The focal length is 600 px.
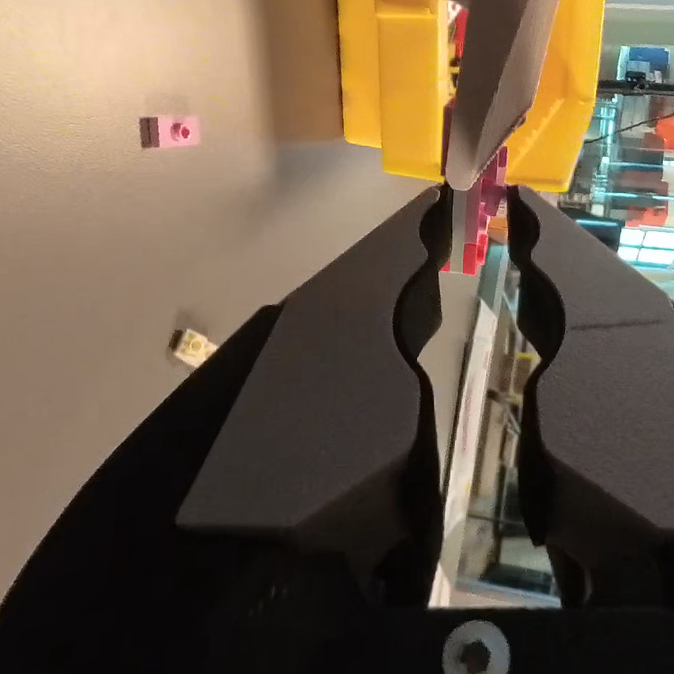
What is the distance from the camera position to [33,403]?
0.157m

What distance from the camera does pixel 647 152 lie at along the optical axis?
4.230 metres

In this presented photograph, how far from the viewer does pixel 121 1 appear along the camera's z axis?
0.150m

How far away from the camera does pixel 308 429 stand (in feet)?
0.266

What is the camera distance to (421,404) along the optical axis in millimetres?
80

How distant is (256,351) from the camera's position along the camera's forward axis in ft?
0.309

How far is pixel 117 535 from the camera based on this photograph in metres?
0.075

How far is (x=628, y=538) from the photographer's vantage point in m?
0.063
